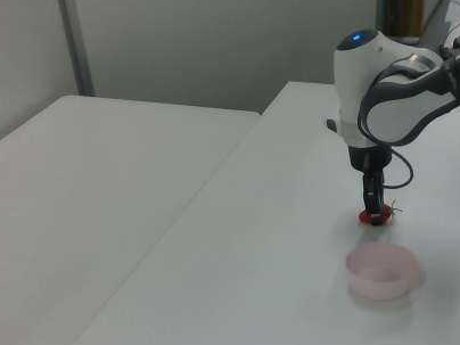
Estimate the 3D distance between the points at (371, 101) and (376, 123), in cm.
3.2
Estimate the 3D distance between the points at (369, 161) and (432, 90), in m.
0.24
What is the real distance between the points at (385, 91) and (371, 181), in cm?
24.1
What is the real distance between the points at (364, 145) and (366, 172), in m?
0.06
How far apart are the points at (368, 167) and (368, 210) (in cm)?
8.0
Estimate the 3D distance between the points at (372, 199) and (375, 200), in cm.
0.5
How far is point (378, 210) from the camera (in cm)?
124.7
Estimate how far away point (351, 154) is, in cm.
122.0
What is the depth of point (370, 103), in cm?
102.9
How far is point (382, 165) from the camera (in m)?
1.21
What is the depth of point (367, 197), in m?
1.22
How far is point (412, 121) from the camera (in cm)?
101.1
